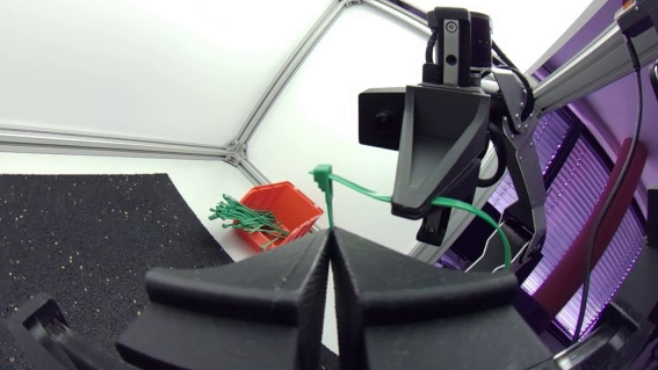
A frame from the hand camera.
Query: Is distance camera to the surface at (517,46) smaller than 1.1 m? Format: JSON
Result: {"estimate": true}
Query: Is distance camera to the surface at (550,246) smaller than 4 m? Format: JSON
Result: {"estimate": true}
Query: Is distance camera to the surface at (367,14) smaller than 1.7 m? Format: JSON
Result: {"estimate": true}
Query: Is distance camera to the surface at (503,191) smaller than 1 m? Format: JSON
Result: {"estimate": false}
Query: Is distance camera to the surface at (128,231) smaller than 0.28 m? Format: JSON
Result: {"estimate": false}
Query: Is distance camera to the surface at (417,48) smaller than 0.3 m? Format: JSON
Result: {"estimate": false}
